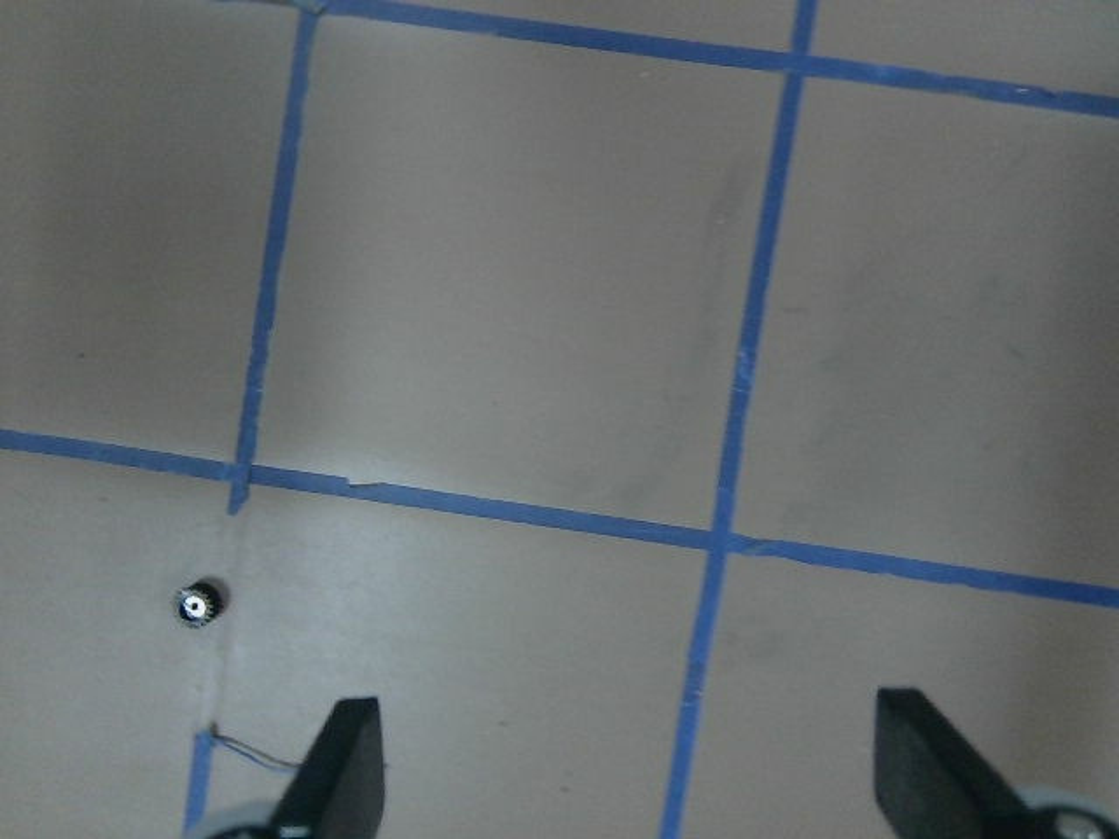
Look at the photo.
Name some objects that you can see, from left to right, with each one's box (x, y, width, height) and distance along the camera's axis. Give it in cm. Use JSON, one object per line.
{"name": "blue tape", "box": [0, 428, 231, 53], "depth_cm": 41.8}
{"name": "blue tape", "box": [184, 731, 29, 103], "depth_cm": 42.5}
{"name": "blue tape", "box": [229, 12, 89, 502], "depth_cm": 40.9}
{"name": "blue tape", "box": [252, 467, 458, 82], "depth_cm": 41.3}
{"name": "blue tape", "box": [323, 0, 796, 119], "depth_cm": 39.7}
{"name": "blue tape", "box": [659, 0, 158, 839], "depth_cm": 40.1}
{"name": "blue tape", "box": [734, 537, 385, 71], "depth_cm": 40.7}

